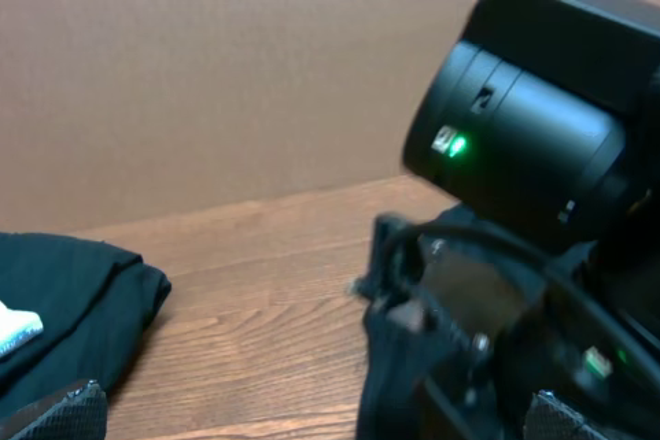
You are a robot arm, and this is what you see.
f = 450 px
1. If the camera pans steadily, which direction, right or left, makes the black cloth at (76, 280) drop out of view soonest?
Right.
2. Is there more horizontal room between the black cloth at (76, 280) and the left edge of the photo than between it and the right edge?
No.
